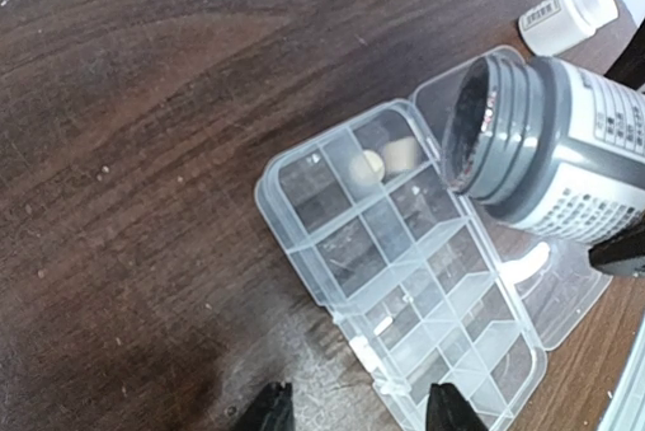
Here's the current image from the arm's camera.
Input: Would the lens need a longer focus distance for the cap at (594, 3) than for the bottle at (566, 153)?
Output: Yes
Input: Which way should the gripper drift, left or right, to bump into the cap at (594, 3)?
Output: Right
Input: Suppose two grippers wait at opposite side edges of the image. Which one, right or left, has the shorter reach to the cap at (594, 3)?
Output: Right
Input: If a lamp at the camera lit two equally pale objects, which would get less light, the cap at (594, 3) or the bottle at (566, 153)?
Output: The cap
